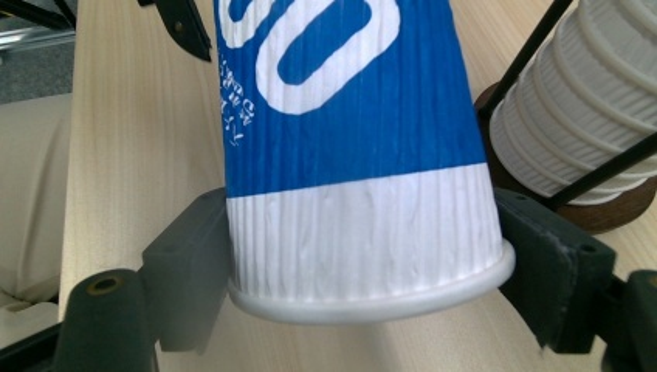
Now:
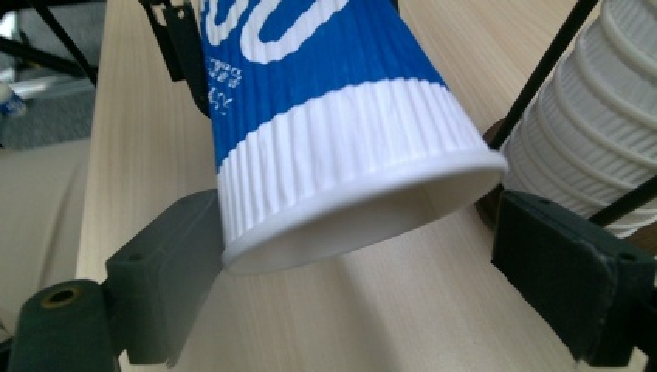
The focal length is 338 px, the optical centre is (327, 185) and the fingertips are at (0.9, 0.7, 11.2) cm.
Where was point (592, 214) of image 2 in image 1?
[577, 179]
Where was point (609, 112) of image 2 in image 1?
[606, 73]
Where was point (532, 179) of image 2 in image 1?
[523, 142]
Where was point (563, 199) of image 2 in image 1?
[551, 162]
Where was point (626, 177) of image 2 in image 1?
[616, 141]
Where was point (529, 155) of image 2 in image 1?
[522, 118]
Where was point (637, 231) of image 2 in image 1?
[620, 196]
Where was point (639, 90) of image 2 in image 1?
[638, 49]
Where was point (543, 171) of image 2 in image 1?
[534, 134]
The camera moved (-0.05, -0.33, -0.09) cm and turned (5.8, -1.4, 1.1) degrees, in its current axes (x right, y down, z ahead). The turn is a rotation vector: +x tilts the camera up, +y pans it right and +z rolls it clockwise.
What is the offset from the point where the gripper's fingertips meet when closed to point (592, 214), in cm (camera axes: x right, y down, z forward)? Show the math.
In image 1: (577, 179)
Lens distortion: small
Corrected for the turn = (577, 179) rotated by (-5.8, 1.4, -1.1) degrees = (591, 208)
Disparity in y = 208 - 214 = -6 px, too small to triangulate
Depth: about 15.2 cm
Right of the camera: about 12.1 cm
Down from the camera: about 1.3 cm
Offset = (right, down, depth) - fingertips = (12.1, 1.3, 15.2) - (0.9, 0.7, 11.2) = (11.2, 0.6, 4.0) cm
Would closing now pinch that exact spot? no
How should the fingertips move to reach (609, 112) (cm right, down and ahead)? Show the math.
In image 1: (606, 73)
Lens distortion: small
Corrected for the turn = (606, 73) rotated by (-5.8, 1.4, -1.1) degrees = (610, 103)
Disparity in y = 103 - 112 = -9 px, too small to triangulate
Depth: about 12.5 cm
Right of the camera = (x - centre x) * depth / focal length = (609 - 327) * 12.5 / 338 = 10.4 cm
Down from the camera = (y - centre y) * depth / focal length = (112 - 185) * 12.5 / 338 = -2.7 cm
Offset = (right, down, depth) - fingertips = (10.4, -2.7, 12.5) - (0.9, 0.7, 11.2) = (9.5, -3.4, 1.3) cm
Would closing now pinch that exact spot? no
